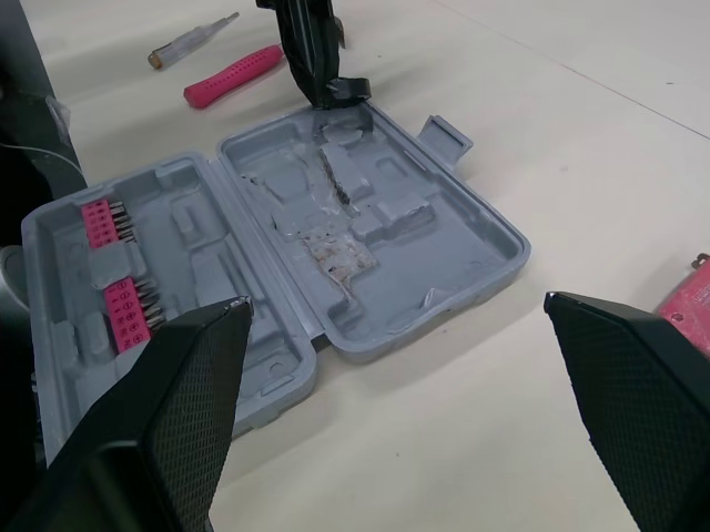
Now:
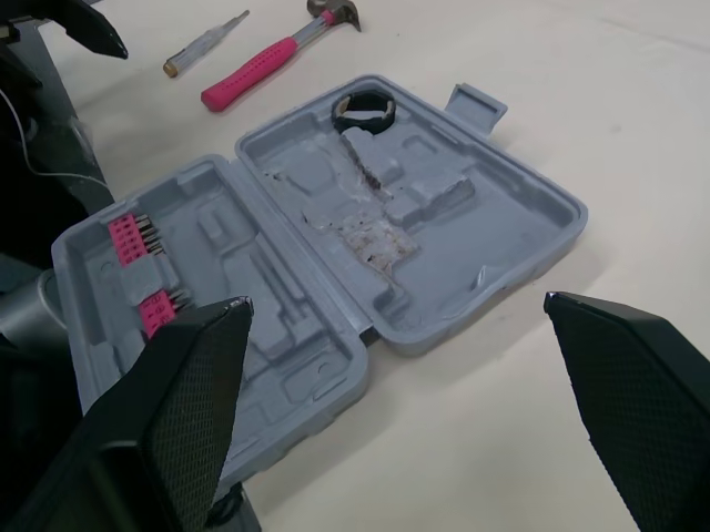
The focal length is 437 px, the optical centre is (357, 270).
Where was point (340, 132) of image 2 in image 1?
[318, 145]
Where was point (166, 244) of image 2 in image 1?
[138, 233]
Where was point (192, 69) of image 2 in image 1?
[177, 62]
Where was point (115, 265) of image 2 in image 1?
[84, 248]
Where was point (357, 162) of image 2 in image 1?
[331, 176]
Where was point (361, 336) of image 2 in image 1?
[312, 341]
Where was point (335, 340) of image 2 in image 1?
[288, 343]
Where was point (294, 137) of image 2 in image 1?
[274, 144]
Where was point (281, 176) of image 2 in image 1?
[257, 181]
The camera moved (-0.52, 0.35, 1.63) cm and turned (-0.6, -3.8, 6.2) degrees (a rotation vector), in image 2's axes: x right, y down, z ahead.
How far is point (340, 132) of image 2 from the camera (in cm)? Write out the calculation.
In image 1: (318, 145)
Lens distortion: small
Corrected for the turn = (318, 145) rotated by (0.6, 3.8, -6.2) degrees = (333, 144)
Parallax in y = 144 - 132 = 12 px
Pixels from centre = 144 - 270 = -126 px
Depth = (focal length · move down - pixels from centre · move ahead) / parallax = (437 · 0.35 - (-126) · 1.63) / 12 = (152.95 - (-205.38)) / 12 = 358.33 / 12 = 29.9 cm
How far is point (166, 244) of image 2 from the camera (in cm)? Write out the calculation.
In image 1: (138, 233)
Lens distortion: small
Corrected for the turn = (138, 233) rotated by (0.6, 3.8, -6.2) degrees = (170, 251)
Parallax in y = 251 - 244 = 7 px, too small to triangulate
Depth by eye ≈ 27.0 cm
